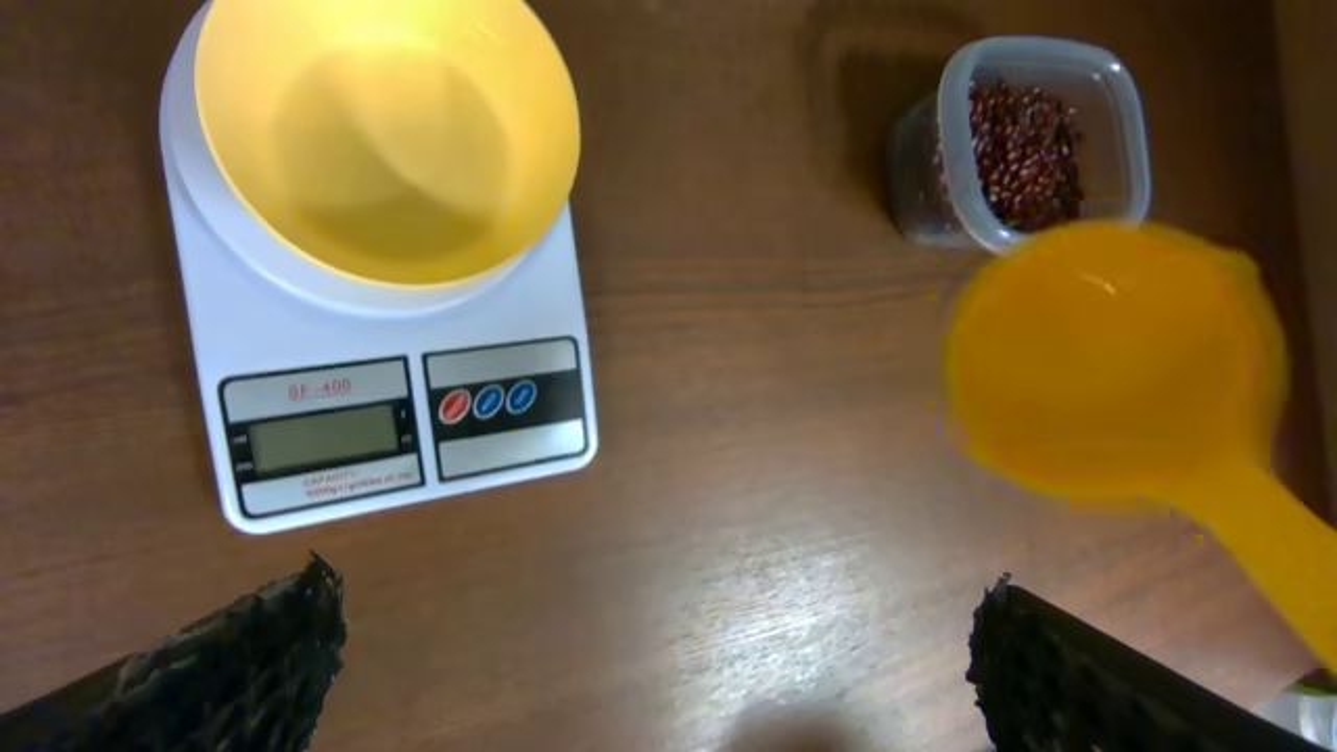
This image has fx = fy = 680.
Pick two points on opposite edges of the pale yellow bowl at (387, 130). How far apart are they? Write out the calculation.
True size ≈ 11.6 cm
Opposite edges: (207, 144), (579, 144)
Size in the image = 579 - 207 = 372 px
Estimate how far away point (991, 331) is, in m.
0.16
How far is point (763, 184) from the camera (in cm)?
38.4
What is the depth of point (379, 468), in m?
0.28
